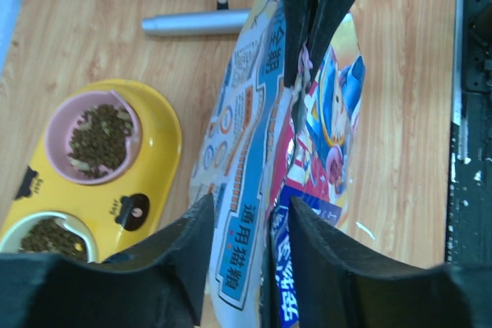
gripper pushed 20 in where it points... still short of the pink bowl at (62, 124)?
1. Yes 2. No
2
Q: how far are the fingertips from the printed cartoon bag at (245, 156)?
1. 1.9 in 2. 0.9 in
1
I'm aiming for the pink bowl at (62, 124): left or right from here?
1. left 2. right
1
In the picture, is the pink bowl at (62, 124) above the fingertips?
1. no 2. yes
2
